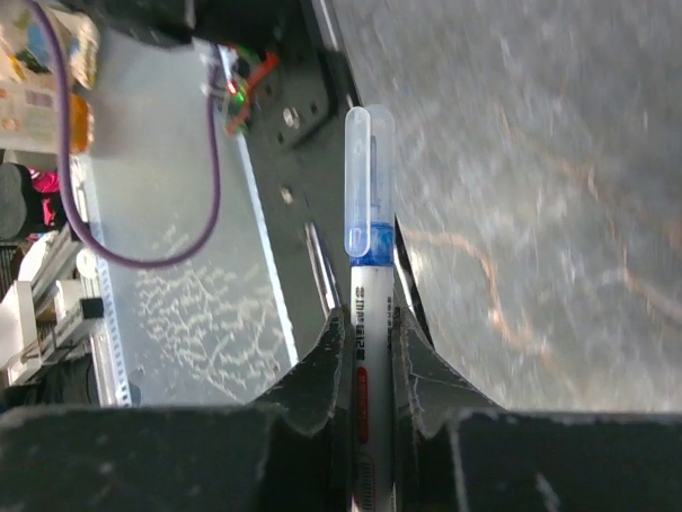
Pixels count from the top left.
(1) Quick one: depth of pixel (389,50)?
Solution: I'd estimate 28.9 cm.
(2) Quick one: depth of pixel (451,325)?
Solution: I'd estimate 26.1 cm.
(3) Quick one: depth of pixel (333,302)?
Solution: I'd estimate 32.8 cm.
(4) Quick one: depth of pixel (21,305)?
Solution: I'd estimate 83.5 cm.
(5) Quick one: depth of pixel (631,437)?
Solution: I'd estimate 3.1 cm.
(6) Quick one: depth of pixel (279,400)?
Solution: I'd estimate 7.9 cm.
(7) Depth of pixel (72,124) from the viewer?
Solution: Its depth is about 64.9 cm.
